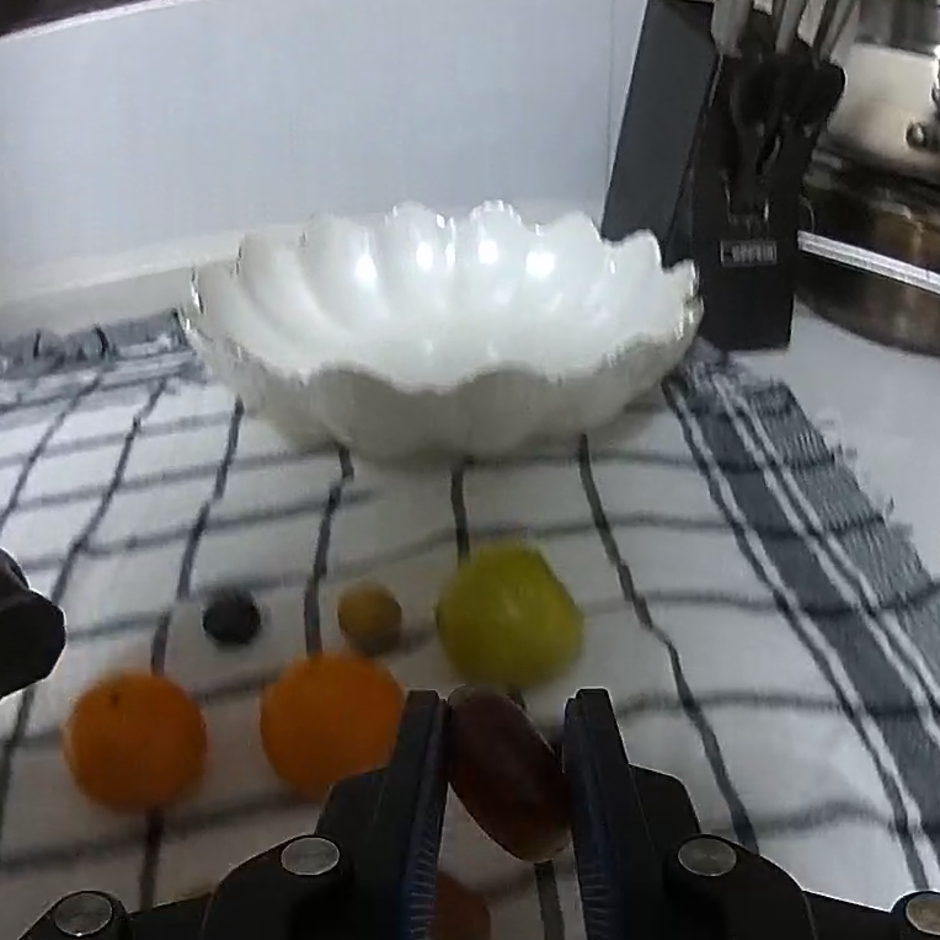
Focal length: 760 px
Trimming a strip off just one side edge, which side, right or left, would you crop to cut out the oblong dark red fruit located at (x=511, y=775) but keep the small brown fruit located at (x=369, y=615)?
Right
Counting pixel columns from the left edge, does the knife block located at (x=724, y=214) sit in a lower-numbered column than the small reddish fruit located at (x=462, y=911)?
No
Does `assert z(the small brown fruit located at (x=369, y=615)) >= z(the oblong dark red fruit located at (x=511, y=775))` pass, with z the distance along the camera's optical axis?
Yes
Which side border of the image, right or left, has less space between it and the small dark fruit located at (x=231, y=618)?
Left
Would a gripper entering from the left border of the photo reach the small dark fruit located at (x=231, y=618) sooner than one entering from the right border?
Yes
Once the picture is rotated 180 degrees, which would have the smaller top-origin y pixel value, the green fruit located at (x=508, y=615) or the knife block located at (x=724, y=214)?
The green fruit
